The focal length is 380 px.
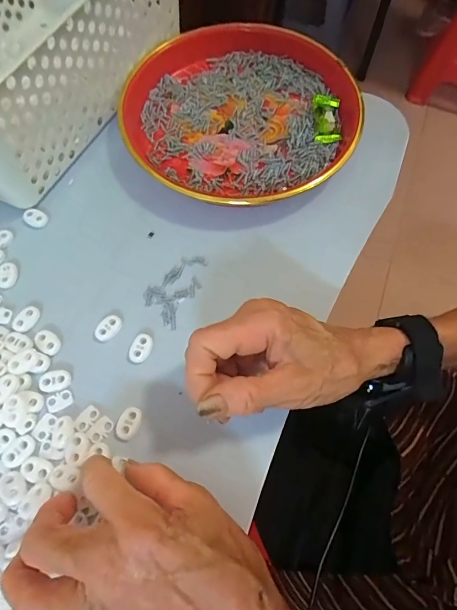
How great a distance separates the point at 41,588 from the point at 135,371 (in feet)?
0.438

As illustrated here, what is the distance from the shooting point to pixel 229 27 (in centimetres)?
38.2

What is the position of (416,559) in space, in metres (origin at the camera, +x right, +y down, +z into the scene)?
(0.150, 0.203, 0.306)

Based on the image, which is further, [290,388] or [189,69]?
[189,69]

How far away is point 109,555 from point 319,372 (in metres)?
0.142

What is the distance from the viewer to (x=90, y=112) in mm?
348

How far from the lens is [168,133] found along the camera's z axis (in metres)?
0.369

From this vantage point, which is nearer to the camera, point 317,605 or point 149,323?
point 149,323

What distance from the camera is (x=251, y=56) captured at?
1.323 feet

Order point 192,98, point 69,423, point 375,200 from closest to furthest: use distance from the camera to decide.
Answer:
point 69,423 < point 192,98 < point 375,200

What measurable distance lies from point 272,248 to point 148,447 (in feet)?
0.592

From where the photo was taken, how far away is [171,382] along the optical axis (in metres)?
0.282

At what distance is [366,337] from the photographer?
0.251 meters

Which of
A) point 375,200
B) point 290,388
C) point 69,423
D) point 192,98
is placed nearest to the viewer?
point 290,388

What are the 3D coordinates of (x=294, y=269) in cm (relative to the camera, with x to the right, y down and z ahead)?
(5.4, -2.9, 31.7)

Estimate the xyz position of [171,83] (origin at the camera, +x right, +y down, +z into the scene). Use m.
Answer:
(-0.058, -0.226, 0.392)

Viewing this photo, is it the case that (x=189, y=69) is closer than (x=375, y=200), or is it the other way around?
(x=189, y=69)

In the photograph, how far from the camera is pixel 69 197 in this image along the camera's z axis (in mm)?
347

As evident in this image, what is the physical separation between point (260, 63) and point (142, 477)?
402 millimetres

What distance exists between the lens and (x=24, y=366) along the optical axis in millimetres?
274

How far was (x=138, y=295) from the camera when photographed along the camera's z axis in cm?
30.9

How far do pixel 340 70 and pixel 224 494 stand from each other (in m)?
0.385

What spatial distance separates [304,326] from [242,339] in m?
0.040
